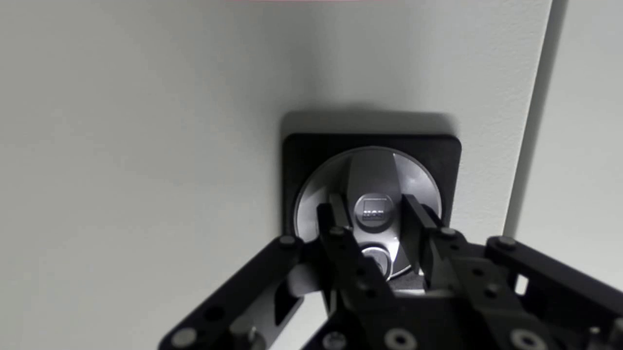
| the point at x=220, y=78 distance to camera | 14.8 centimetres |
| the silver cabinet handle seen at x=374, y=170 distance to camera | 15.6 centimetres |
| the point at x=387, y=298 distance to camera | 8.5 centimetres |
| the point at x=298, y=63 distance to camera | 14.8 centimetres |
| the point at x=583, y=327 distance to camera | 9.2 centimetres |
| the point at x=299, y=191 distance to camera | 16.2 centimetres |
